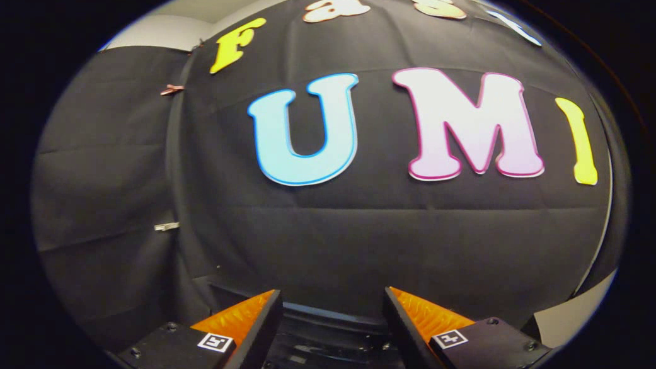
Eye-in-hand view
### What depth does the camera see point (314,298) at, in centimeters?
Somewhere near 53.6 cm.

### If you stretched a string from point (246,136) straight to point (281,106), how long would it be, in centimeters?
15.2 cm

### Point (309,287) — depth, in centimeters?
Looks like 53.9 cm.

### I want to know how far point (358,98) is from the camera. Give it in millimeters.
Depth: 456 mm.

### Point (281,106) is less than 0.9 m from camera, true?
Yes

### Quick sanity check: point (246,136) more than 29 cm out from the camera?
Yes

